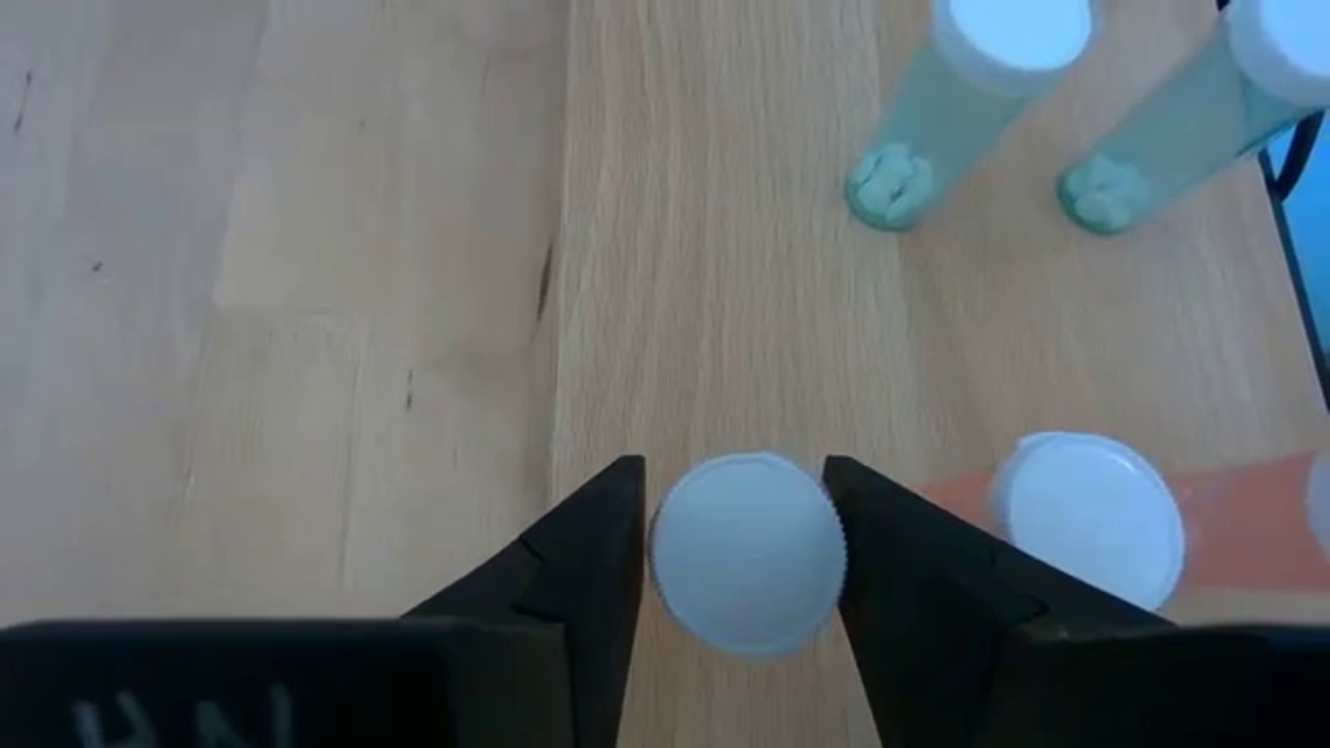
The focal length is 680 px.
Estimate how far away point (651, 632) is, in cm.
14.4
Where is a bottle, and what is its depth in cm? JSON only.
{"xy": [1000, 50], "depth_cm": 11.7}
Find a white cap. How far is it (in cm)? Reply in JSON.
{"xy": [745, 528], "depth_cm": 9.4}
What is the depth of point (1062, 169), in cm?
18.8
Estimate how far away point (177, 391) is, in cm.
19.1
